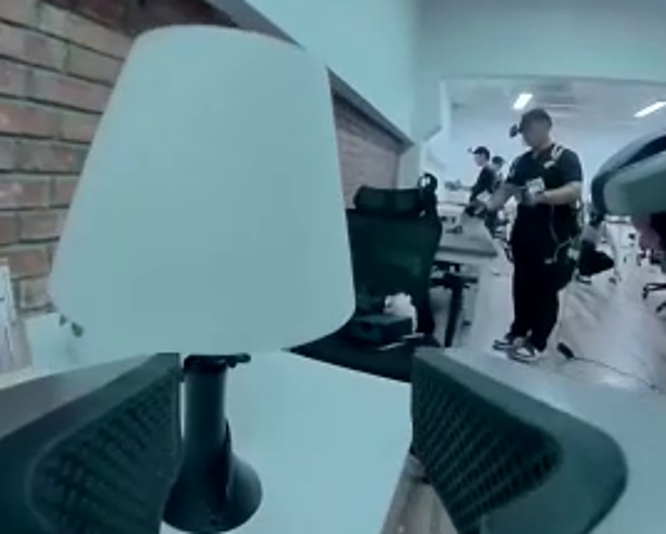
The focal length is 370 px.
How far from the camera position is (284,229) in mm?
200

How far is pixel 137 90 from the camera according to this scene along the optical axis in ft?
0.569

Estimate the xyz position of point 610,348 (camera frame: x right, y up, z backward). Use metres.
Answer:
(1.945, -0.659, -2.435)

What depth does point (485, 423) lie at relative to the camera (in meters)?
0.075

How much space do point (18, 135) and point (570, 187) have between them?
2426mm

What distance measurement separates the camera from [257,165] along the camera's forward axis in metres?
0.190

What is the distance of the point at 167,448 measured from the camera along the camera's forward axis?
8.6cm

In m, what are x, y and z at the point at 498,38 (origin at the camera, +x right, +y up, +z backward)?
(1.489, 1.892, -2.726)

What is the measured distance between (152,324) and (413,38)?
308.4cm

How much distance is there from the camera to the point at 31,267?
51.2 centimetres

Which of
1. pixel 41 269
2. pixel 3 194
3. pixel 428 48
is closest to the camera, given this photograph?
pixel 3 194

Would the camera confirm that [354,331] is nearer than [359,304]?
Yes

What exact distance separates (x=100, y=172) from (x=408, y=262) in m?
1.539

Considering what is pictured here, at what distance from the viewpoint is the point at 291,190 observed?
0.669 ft

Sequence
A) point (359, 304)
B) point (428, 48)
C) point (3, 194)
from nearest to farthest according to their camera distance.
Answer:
point (3, 194) → point (359, 304) → point (428, 48)

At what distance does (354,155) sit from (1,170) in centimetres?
177.0

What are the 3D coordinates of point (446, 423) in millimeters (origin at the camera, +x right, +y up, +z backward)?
(26, -37, -88)

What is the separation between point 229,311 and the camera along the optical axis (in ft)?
0.603

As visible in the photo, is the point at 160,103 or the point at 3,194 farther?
the point at 3,194

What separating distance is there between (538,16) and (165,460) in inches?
146.67

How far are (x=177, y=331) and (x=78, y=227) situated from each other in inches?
3.24

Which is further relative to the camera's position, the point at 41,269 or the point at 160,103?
the point at 41,269

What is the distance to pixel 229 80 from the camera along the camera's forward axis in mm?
181
